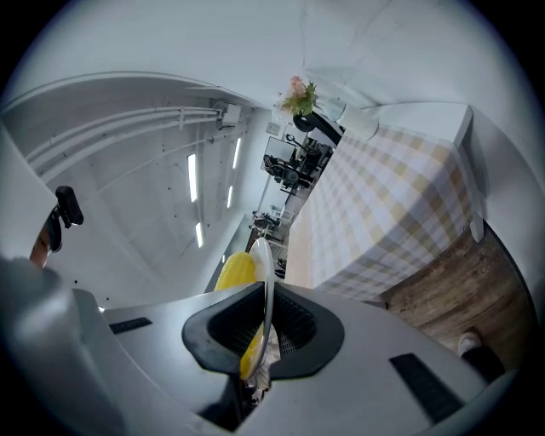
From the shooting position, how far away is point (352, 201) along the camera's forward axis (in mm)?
364

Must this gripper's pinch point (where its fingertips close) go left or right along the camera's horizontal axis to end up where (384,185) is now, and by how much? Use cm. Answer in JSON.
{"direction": "right", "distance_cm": 28.4}

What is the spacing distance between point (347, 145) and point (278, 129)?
16.427 feet

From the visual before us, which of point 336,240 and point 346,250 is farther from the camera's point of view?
point 336,240

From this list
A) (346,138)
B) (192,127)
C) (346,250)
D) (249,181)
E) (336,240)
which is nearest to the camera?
(346,250)

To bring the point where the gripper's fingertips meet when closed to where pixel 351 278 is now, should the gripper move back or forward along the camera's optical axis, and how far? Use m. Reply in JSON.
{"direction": "forward", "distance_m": 0.221}

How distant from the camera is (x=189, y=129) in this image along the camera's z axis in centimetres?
244.0

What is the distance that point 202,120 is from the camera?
199.2 cm

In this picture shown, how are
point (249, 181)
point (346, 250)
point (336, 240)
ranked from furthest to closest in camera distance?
point (249, 181)
point (336, 240)
point (346, 250)

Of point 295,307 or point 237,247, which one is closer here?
point 295,307

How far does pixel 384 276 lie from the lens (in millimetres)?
298

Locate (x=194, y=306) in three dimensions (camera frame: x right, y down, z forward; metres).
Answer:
(-0.045, 0.052, 0.062)

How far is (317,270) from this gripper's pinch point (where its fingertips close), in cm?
38.2

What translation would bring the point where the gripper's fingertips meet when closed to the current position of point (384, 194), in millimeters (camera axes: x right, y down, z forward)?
(276, -110, 134)

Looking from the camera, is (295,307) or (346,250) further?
(346,250)

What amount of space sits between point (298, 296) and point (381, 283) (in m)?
0.470

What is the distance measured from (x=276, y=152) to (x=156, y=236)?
438.8 centimetres

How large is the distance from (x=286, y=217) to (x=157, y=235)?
412.2 centimetres

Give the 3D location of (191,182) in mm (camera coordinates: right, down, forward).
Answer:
(-1790, -824, 2598)

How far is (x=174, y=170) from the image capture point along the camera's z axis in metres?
2.693

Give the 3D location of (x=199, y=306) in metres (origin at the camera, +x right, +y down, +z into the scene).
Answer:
(-0.042, 0.052, 0.062)

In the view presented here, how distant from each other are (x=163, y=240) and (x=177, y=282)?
7.001 feet

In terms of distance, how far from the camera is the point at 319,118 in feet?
2.347

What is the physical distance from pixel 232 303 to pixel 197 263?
5.988 metres

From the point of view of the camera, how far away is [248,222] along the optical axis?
18.359 ft

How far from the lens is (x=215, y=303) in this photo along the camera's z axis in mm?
67

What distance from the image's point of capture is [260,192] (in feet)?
17.628
